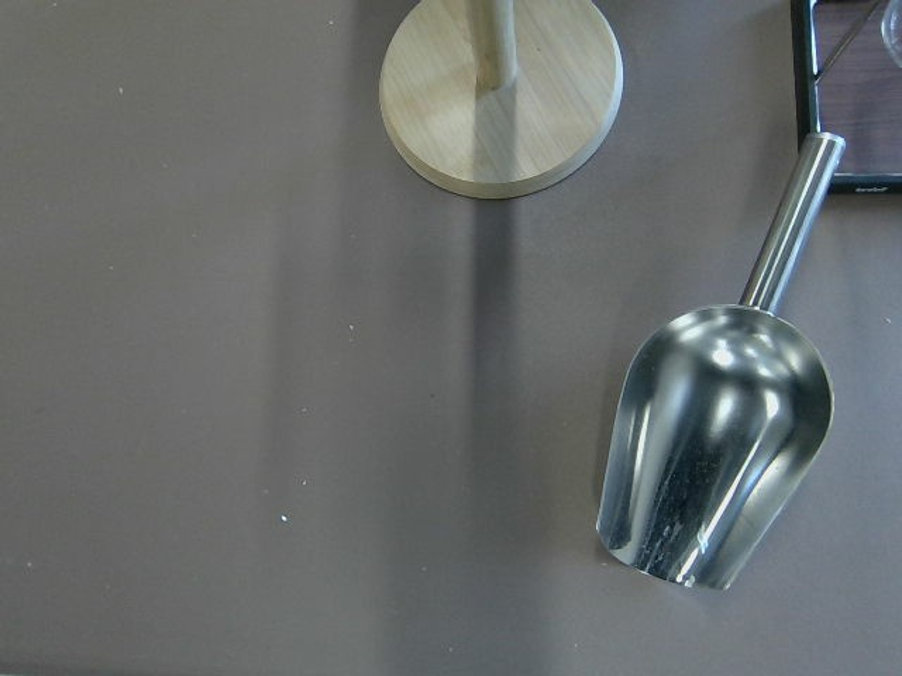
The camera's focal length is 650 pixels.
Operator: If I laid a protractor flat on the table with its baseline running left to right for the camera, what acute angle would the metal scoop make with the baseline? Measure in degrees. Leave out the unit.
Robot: 64
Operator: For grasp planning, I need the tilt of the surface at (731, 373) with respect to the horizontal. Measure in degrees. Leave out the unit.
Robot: 24
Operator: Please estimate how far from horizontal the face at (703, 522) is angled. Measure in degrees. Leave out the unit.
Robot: 15
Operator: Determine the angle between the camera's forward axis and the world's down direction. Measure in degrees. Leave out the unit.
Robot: 13
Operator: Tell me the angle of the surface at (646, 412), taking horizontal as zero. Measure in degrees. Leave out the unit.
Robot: 22
